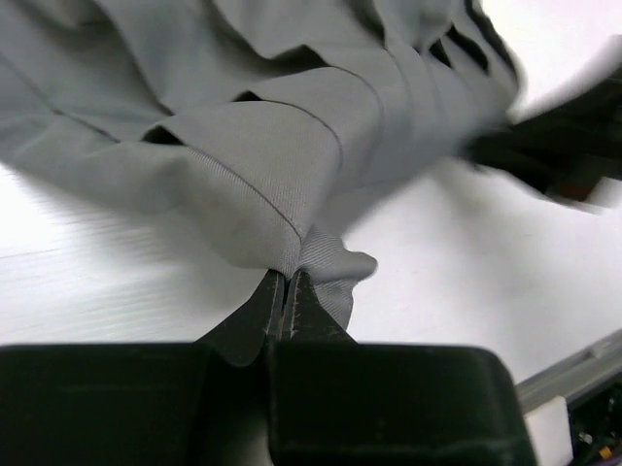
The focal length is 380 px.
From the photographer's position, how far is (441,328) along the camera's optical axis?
36.7cm

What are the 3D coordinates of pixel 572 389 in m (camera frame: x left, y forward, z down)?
(-0.327, 0.459, 0.186)

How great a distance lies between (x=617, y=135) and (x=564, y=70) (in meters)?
0.295

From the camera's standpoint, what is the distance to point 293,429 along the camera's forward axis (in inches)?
1.16

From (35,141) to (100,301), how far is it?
4.03 inches

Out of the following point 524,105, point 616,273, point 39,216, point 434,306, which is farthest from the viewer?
point 616,273

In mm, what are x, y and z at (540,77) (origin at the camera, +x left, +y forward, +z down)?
(-282, 449, -190)

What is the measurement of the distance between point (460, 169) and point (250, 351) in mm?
366

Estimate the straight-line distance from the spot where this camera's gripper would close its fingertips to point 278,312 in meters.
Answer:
0.049

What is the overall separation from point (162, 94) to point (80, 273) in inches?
4.99

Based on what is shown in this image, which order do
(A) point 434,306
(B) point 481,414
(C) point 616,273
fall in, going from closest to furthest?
1. (B) point 481,414
2. (A) point 434,306
3. (C) point 616,273

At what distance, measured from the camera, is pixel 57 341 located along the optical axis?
22.8 centimetres

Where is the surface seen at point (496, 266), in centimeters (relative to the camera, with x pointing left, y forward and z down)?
(-20.5, 40.5, 3.2)

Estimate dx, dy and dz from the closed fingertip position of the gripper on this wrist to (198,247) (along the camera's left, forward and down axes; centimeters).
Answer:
(6.8, 11.8, -0.9)

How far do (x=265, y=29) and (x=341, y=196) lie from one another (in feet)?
0.455

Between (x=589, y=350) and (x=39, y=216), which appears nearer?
(x=39, y=216)

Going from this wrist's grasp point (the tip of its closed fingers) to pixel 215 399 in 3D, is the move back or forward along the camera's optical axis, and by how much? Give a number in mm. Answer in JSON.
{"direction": "back", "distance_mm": 105}

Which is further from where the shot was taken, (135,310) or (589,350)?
(589,350)

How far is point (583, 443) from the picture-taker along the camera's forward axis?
447 millimetres

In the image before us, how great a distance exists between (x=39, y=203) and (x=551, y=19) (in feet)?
1.883

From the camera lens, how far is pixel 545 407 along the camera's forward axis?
42.7 centimetres

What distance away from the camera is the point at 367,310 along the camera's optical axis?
1.081 feet

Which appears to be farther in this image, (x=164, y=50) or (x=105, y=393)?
(x=164, y=50)

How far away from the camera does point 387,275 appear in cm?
34.0

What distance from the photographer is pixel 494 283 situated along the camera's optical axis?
0.402 meters

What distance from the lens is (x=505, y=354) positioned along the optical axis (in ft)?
1.334

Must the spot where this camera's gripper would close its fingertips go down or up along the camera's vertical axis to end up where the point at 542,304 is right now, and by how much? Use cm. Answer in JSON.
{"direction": "down", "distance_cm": 6.2}
